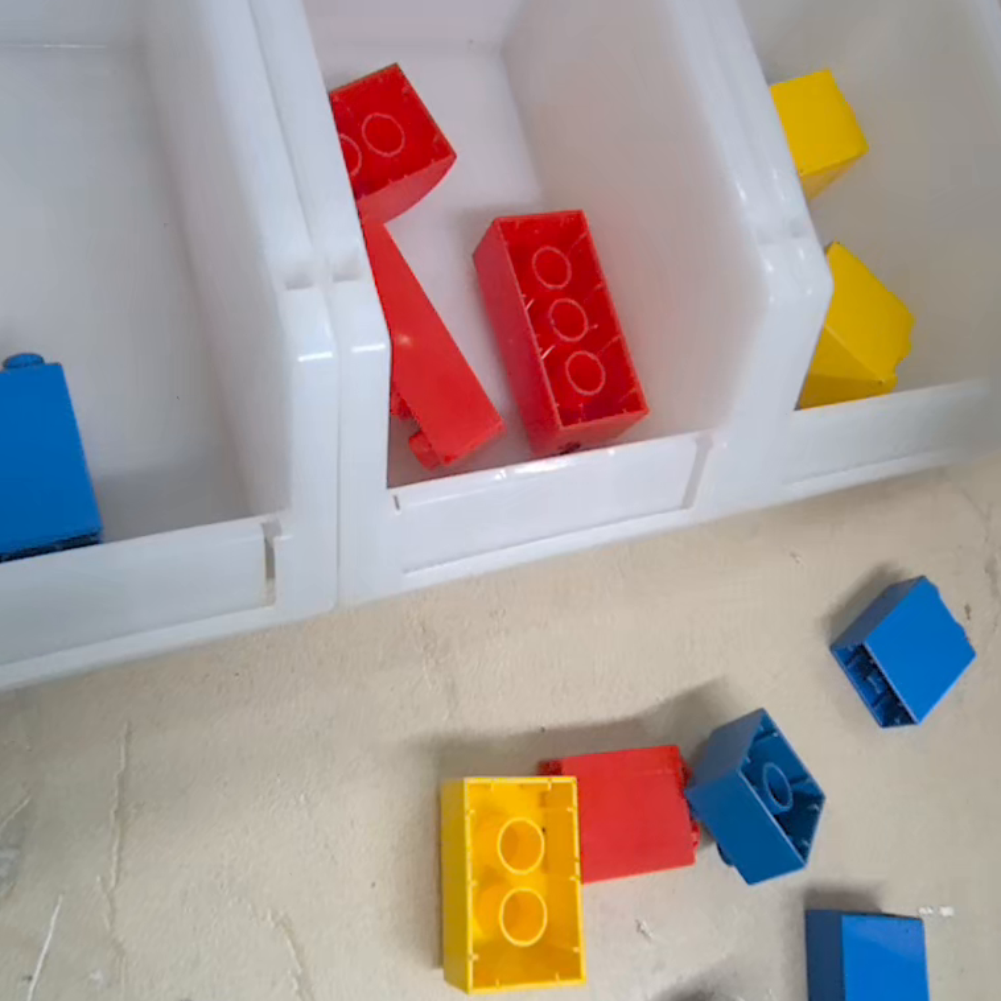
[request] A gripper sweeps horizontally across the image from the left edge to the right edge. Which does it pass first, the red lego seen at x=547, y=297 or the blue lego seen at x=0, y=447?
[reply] the blue lego
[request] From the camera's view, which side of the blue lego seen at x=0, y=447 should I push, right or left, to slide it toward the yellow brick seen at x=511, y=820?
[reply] left
